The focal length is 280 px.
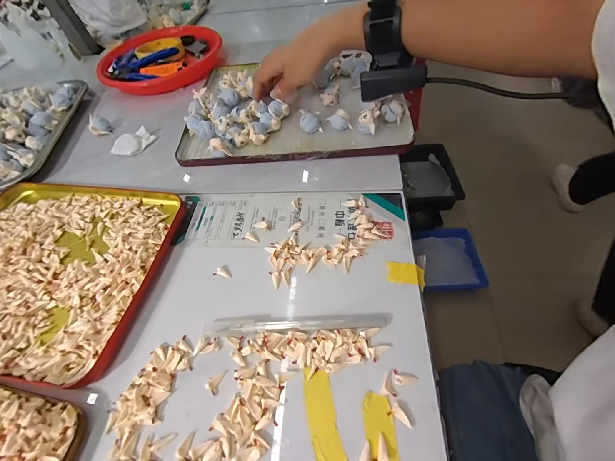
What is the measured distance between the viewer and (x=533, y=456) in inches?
11.49

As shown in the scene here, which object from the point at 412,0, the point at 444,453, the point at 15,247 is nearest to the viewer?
the point at 444,453

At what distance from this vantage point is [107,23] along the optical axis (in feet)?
1.827

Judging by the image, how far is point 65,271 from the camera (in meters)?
0.290

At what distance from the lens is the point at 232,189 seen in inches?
13.43

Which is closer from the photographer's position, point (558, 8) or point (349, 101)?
point (558, 8)

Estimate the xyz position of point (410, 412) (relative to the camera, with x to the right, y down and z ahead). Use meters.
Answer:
(0.071, 0.127, 0.198)

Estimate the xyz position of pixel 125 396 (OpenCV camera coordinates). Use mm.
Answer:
(-140, 128, 219)

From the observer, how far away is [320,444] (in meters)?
0.193

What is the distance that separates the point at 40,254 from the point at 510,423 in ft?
1.794

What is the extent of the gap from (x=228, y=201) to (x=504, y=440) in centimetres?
40.2

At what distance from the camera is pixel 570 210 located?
3.639ft

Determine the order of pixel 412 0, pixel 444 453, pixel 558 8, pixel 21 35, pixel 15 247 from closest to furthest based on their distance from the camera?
pixel 444 453
pixel 558 8
pixel 412 0
pixel 15 247
pixel 21 35

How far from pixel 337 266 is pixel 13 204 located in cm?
41.1

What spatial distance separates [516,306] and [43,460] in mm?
1149

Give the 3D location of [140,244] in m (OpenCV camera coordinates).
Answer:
(-0.171, 0.015, 0.292)

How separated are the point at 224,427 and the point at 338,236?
18.1cm

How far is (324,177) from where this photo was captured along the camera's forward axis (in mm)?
334

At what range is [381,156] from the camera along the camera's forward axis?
339mm

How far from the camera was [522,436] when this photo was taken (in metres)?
0.306

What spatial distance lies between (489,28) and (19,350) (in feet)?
1.618

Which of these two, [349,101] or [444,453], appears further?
[349,101]

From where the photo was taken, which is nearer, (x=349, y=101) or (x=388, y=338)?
(x=388, y=338)
